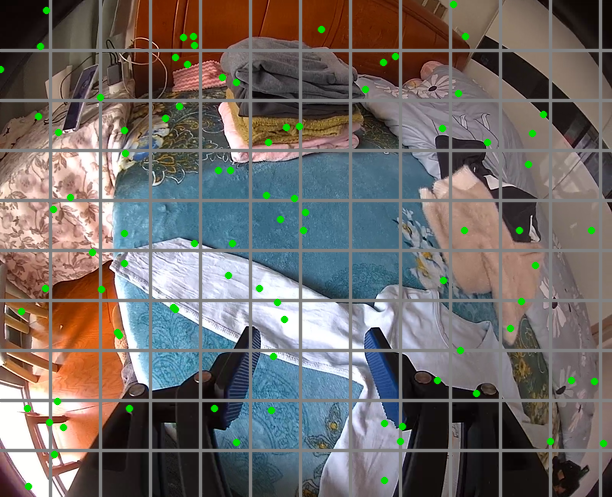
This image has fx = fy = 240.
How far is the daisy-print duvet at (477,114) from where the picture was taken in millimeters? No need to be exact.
Around 618 millimeters.
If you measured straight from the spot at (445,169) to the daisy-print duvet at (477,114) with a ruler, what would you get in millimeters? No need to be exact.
They're about 493 millimeters apart.
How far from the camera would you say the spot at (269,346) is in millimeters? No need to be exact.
The depth is 256 millimeters.
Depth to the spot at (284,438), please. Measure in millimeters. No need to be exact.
The depth is 213 millimeters.
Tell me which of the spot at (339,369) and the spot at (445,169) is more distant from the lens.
The spot at (445,169) sits farther back.
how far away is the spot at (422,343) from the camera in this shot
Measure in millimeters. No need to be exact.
The depth is 310 millimeters.
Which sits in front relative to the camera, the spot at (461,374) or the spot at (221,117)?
Going with the spot at (461,374).
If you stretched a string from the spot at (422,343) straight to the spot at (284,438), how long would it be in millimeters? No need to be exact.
233 millimeters
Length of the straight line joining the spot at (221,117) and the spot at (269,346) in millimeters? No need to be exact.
I'd say 537 millimeters.
